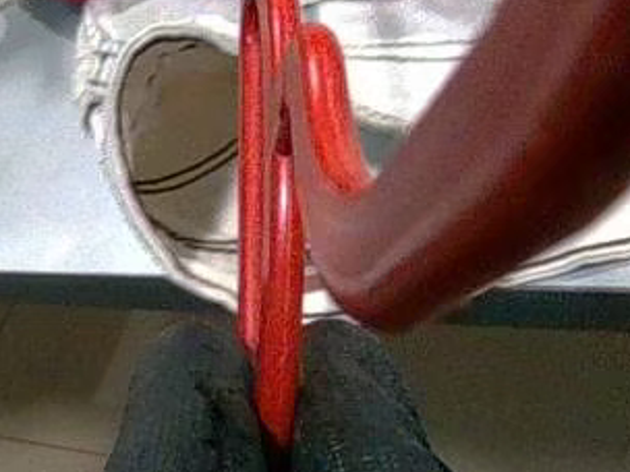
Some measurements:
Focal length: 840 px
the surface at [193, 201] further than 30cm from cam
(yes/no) no
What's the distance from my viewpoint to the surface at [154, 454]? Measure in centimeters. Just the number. 6.2
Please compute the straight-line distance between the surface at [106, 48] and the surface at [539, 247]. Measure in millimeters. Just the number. 269
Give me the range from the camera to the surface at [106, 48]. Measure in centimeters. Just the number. 29.8
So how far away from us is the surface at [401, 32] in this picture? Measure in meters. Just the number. 0.231
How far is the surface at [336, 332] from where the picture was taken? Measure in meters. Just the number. 0.080
